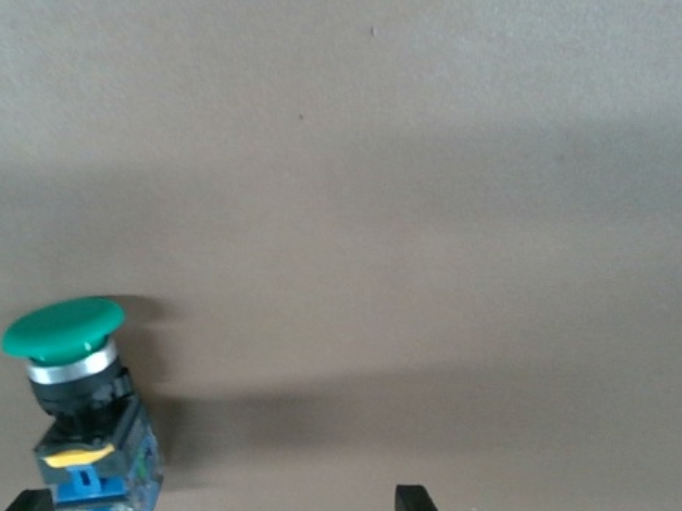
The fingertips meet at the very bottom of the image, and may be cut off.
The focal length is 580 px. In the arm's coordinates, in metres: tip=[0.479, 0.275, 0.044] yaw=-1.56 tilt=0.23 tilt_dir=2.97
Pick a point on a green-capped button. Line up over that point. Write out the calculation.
Green-capped button: pixel (61, 333)
Going straight down, the gripper lands at: (242, 402)
Gap right in the picture ≈ -0.054 m
Gap up in the picture ≈ 0.040 m
Picture right, in the arm's axes = (cos(yaw), sin(yaw)) = (cos(-1.56), sin(-1.56)) = (0.011, -1.000)
Picture up, in the arm's axes = (-sin(yaw), cos(yaw)) = (1.000, 0.011)
Move = gap right × picture right + gap up × picture up = -0.054 × (0.011, -1.000) + 0.040 × (1.000, 0.011) = (0.039, 0.054) m
Target = tip + move = (0.479, 0.275) + (0.039, 0.054) = (0.518, 0.329) m
Distance to move = √(0.039² + 0.054²) = 0.067 m
Lined up already (within 0.02 m)? 0.067 ≥ 0.02, so no
